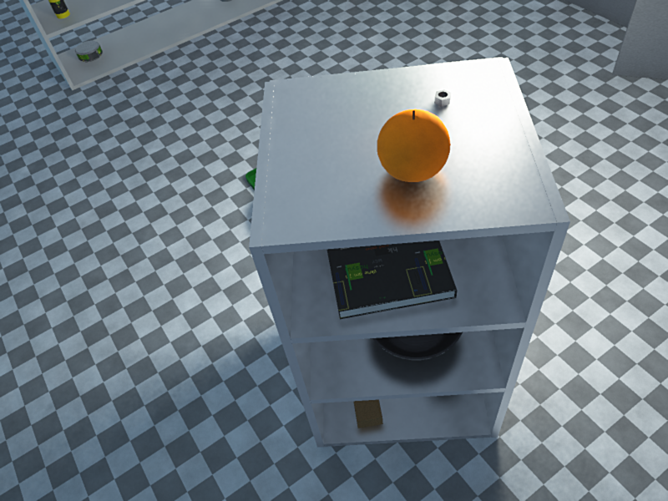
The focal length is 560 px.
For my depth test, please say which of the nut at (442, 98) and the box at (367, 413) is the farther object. box
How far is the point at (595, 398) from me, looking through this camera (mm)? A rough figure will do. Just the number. 1050
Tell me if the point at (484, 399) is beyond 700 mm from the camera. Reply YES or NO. YES
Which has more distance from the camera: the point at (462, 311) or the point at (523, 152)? point at (462, 311)
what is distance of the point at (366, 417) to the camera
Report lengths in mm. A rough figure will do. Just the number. 1025
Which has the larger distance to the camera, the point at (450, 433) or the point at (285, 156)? point at (450, 433)
